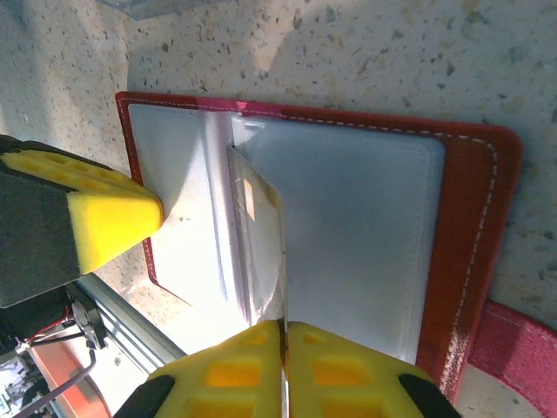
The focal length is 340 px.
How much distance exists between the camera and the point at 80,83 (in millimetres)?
186

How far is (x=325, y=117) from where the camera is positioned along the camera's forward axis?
3.51 inches

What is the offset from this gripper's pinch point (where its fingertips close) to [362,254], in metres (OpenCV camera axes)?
(0.021, -0.023, 0.001)

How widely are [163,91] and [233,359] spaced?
11.0 cm

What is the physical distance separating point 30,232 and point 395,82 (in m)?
0.135

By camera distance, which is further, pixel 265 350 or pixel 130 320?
pixel 130 320

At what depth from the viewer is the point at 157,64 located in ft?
0.436

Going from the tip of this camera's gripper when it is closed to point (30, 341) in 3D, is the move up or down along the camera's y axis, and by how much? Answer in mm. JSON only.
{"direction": "down", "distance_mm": 113}

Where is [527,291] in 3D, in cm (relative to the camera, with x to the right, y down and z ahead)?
(5.4, 1.7, 7.4)

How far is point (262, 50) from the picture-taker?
0.097m

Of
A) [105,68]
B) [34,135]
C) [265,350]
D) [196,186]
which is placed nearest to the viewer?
[265,350]

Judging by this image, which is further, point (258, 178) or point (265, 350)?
point (258, 178)

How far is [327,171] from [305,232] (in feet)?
0.074

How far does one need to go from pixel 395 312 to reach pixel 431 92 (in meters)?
0.057

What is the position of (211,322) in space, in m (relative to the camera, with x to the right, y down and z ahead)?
(-0.037, 0.060, 0.185)

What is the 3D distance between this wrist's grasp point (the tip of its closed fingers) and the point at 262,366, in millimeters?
26

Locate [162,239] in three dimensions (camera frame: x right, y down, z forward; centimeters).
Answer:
(-6.0, 1.4, 17.4)

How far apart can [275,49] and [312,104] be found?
0.75 inches

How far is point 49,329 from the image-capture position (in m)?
0.413

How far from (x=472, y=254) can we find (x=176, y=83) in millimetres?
115

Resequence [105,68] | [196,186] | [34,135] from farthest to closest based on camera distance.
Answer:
1. [34,135]
2. [105,68]
3. [196,186]

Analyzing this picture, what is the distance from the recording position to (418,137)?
7.4cm

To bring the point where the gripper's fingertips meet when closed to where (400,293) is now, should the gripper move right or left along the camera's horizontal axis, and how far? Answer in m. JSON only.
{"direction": "right", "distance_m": 0.031}

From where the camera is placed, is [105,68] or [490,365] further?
[105,68]

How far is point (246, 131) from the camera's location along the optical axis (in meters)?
0.107

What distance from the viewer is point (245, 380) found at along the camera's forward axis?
72 millimetres

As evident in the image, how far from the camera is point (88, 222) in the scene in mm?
131
